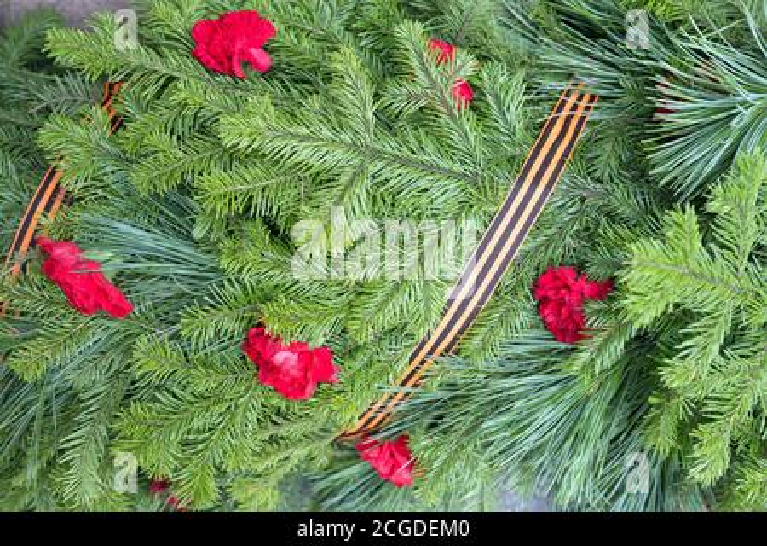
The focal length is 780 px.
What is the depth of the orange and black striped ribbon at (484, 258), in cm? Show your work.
Opposite edges: (589, 91), (371, 431)
Physical span ≈ 39.2 cm
Span in the image = √((589 - 371)² + (431 - 91)²) = 404 px
Distance = focal length · physical span / span in the image = 780 · 39.2 / 404 = 75.7 cm
